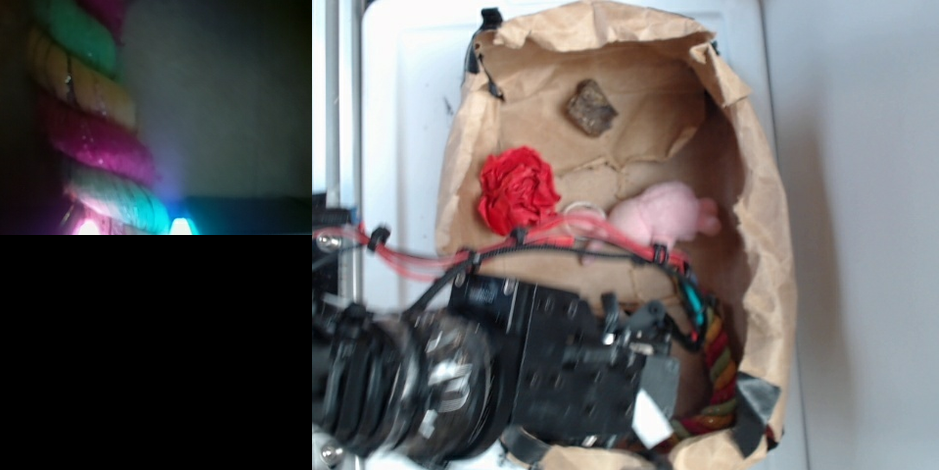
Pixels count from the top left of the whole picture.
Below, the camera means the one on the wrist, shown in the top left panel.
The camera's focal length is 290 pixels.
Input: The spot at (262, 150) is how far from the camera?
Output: 7.5 centimetres
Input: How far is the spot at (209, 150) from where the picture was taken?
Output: 7.2 centimetres
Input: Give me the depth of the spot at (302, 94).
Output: 7.9 centimetres
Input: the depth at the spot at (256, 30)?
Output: 7.7 centimetres
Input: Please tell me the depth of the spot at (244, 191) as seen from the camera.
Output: 7.3 centimetres
